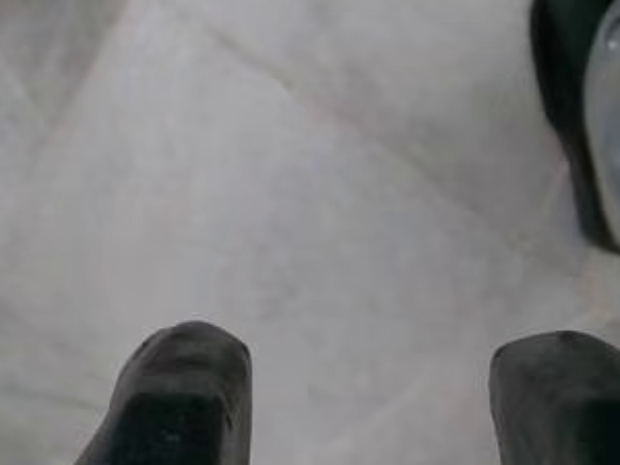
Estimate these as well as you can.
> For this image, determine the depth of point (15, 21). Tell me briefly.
0.604 metres or so.
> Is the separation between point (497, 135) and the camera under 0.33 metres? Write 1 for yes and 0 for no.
0
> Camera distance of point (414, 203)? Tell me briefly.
Roughly 0.604 metres from the viewpoint.
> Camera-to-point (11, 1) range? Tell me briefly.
Point (11, 1) sits about 0.602 metres away.
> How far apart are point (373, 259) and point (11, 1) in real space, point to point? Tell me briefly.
I get 0.313 metres.
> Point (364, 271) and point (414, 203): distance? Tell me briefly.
It's about 0.061 metres.
